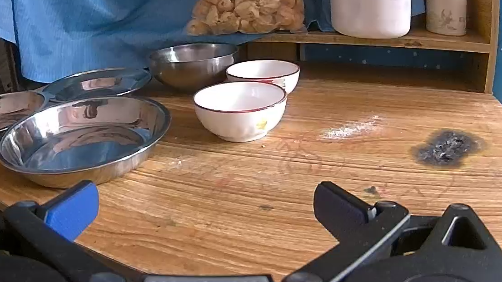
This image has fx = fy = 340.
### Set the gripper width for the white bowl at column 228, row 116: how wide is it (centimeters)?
Around 8 centimeters across.

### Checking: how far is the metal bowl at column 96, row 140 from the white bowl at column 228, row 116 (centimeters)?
Roughly 13 centimeters.

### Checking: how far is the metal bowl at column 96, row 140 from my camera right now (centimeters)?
Around 31 centimeters.

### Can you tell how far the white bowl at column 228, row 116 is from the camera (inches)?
Approximately 11 inches.

